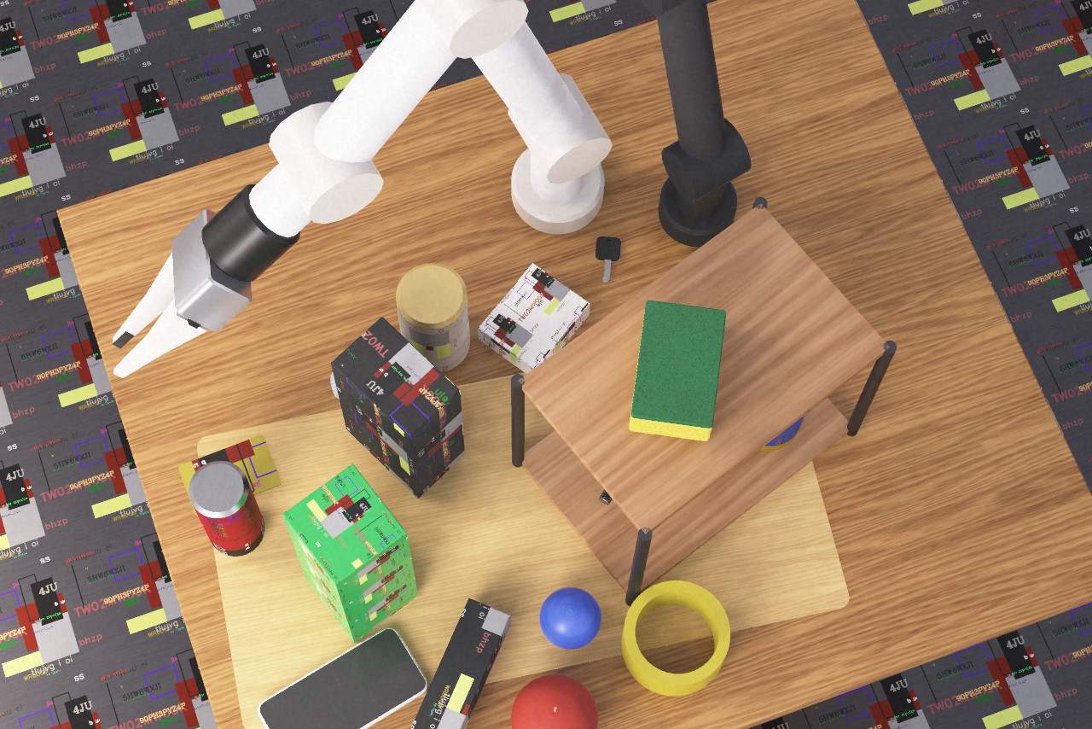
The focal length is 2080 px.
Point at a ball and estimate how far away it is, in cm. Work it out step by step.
Pixel: (570, 618)
Edge pixels: (570, 587), (570, 649)
Apparent span = 649 - 587 = 62 px
Physical span ≈ 5.5 cm
Distance = focal length * physical span / apparent span = 2080 * 5.5 / 62 = 184.5 cm
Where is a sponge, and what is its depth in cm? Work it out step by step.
Pixel: (677, 370)
Edge pixels: (669, 435), (686, 306)
Apparent span = sqrt((686 - 669)^2 + (435 - 306)^2) = 130 px
Physical span ≈ 11.1 cm
Distance = focal length * physical span / apparent span = 2080 * 11.1 / 130 = 177.6 cm
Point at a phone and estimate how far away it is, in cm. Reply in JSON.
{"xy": [350, 688], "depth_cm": 189.7}
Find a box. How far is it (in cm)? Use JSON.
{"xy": [352, 552], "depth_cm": 173.2}
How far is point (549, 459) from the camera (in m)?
1.97
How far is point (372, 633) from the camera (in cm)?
192.3
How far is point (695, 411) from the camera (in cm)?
172.6
